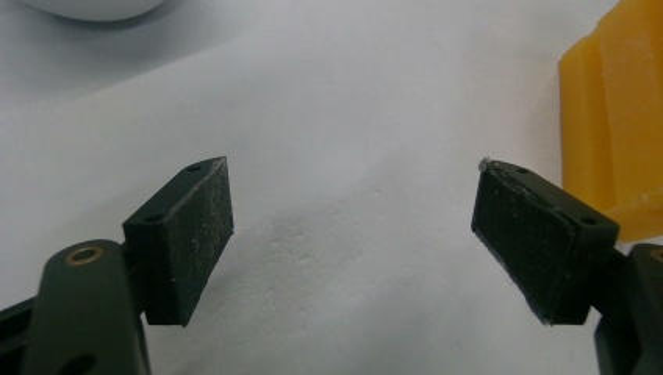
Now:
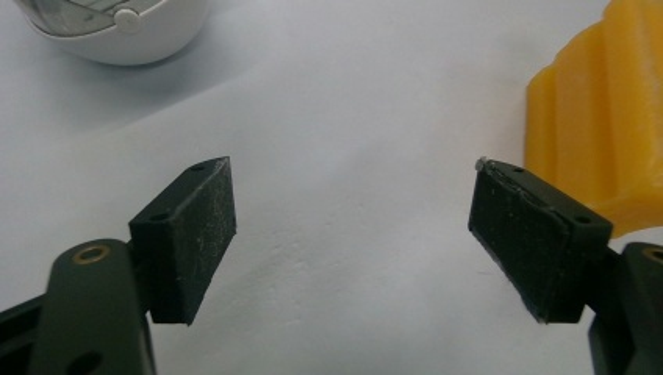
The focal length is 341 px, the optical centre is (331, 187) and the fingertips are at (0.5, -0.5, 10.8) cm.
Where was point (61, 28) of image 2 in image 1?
out of view
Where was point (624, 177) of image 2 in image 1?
out of view
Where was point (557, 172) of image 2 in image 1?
[609, 158]
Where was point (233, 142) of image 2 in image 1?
[226, 118]
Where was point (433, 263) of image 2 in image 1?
[465, 260]
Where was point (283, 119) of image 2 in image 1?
[285, 92]
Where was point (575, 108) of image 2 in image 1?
[633, 77]
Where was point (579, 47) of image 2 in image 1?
[631, 8]
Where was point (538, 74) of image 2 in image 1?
[574, 46]
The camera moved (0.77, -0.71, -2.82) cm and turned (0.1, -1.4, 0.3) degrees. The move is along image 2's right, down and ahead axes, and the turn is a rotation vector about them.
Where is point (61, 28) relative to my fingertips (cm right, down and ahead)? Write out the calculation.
Match in image 1: out of view, so can't triangulate
Estimated depth ≈ 14.5 cm
Right of the camera = (x - centre x) * depth / focal length = (61 - 331) * 14.5 / 341 = -11.5 cm
Down from the camera = (y - centre y) * depth / focal length = (28 - 187) * 14.5 / 341 = -6.8 cm
From the fingertips = (right, down, depth) - fingertips = (-11.5, -6.8, 14.5) - (0.5, -0.5, 10.8) = (-12.0, -6.3, 3.7) cm
Between the fingers? no
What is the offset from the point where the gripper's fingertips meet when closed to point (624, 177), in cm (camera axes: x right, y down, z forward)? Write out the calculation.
Match in image 1: out of view, so can't triangulate
Estimated depth ≈ 12.4 cm
Right of the camera = (x - centre x) * depth / focal length = (624 - 331) * 12.4 / 341 = 10.7 cm
Down from the camera = (y - centre y) * depth / focal length = (177 - 187) * 12.4 / 341 = -0.4 cm
From the fingertips = (right, down, depth) - fingertips = (10.7, -0.4, 12.4) - (0.5, -0.5, 10.8) = (10.2, 0.1, 1.6) cm
Between the fingers? no
